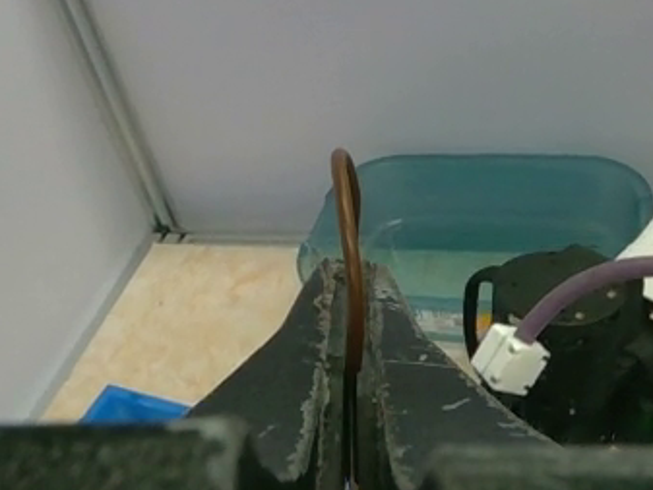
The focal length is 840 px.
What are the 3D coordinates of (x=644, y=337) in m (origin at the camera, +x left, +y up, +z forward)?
(-0.146, -0.042, 0.383)

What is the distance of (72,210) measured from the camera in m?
1.034

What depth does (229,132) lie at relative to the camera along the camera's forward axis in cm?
107.4

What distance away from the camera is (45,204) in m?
0.988

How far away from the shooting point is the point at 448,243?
100.9 cm

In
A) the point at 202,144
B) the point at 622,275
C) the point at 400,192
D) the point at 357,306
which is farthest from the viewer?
the point at 202,144

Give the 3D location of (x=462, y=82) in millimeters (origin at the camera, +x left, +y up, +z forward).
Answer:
(-153, 183, 923)

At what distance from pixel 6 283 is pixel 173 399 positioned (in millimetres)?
913

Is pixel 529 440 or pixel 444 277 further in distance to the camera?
pixel 444 277

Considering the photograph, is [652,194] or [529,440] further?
[652,194]

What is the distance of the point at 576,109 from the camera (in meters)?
0.905

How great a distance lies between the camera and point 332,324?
0.378ft

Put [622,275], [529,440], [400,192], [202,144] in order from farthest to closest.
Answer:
[202,144], [400,192], [622,275], [529,440]

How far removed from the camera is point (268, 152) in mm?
1076

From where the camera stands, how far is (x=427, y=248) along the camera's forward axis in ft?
3.337

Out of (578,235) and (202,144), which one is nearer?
(578,235)

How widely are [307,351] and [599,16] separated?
0.812 m

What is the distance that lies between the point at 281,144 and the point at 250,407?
3.231ft

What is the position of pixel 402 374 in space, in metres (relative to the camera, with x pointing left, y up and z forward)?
(-0.009, -0.014, 0.095)

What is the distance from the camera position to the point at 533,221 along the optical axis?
3.200ft

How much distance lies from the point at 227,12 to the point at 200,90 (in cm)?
12.4

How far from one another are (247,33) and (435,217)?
0.314m

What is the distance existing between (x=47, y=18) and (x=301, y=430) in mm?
991
